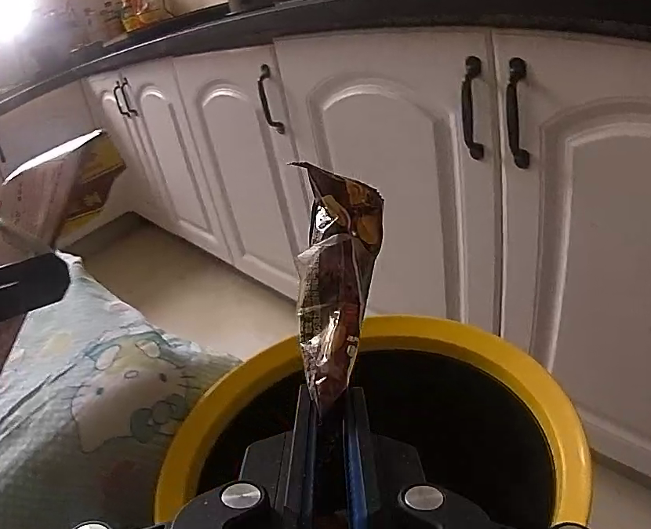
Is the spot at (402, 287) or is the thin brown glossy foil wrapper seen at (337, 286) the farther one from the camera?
The spot at (402, 287) is the farther one.
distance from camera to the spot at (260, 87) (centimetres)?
Its depth is about 77.5 cm.
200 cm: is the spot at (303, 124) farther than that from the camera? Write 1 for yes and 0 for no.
0
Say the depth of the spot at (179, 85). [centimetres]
Its depth is about 104.3 cm.
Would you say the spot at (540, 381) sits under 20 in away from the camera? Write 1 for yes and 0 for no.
1
